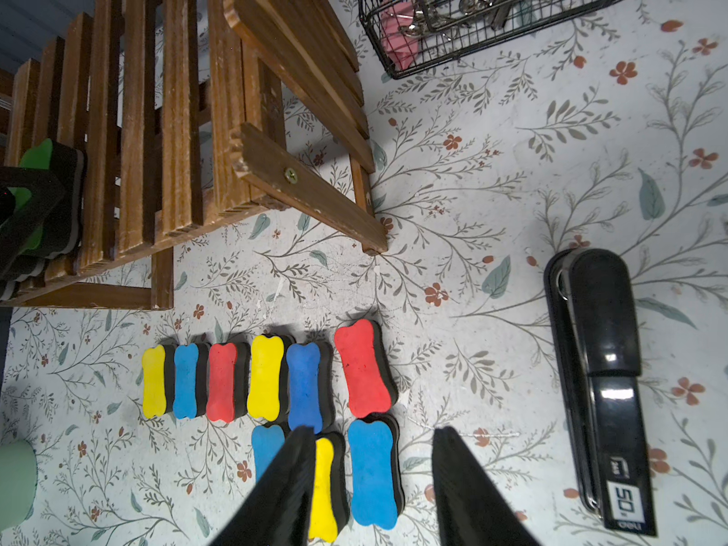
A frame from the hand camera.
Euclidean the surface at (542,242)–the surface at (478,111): 123 mm
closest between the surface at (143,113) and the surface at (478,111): The surface at (143,113)
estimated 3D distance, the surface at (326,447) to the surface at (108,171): 252 mm
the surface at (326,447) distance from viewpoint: 261 mm
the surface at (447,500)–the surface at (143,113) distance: 258 mm
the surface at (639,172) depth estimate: 212 mm
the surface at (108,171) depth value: 218 mm
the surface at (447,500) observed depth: 76 mm
